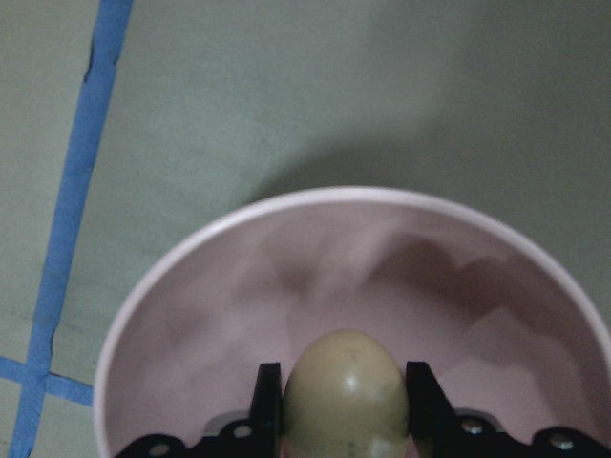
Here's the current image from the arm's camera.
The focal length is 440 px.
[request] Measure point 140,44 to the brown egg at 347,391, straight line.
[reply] 12.7cm.
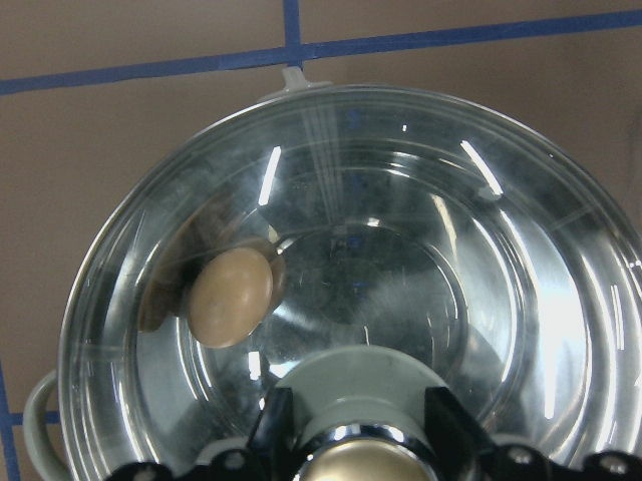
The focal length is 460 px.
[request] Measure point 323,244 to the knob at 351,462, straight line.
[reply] 16.4cm.
